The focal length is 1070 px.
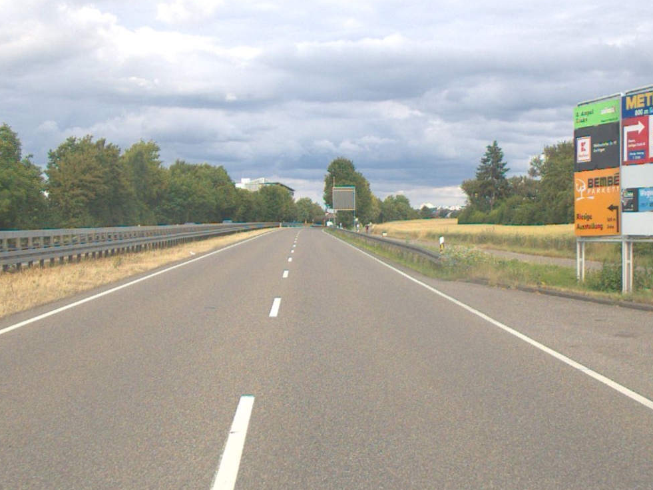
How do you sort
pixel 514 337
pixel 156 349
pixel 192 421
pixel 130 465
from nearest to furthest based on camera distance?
pixel 130 465 → pixel 192 421 → pixel 156 349 → pixel 514 337

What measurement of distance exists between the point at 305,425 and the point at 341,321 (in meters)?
8.55

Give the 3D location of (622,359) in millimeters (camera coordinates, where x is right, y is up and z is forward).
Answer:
(3427, -1260, 12409)

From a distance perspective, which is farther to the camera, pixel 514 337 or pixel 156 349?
pixel 514 337

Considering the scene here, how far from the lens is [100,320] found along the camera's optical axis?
54.1 feet

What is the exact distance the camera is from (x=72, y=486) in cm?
643

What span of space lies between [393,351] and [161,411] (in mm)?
4729

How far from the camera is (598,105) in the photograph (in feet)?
74.7

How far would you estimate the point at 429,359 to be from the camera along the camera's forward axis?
12360 millimetres

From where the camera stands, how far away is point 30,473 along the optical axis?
6587mm

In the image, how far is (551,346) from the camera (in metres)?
13.7

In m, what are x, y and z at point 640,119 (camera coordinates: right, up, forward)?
(6.23, 2.38, 21.19)

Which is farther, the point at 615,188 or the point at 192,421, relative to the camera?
the point at 615,188

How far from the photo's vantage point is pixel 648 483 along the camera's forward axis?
21.2 ft

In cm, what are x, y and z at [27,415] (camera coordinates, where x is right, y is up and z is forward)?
(-240, -130, 872)

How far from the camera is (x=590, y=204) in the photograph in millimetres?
23192

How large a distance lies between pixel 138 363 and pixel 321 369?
1997mm

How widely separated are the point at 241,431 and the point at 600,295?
1391 cm

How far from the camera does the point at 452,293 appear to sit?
23.7 metres

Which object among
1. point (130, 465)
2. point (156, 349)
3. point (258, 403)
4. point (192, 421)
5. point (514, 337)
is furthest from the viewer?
point (514, 337)

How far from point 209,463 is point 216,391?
290 cm

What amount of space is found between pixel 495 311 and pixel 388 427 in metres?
10.9

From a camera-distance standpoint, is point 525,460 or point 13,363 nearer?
point 525,460
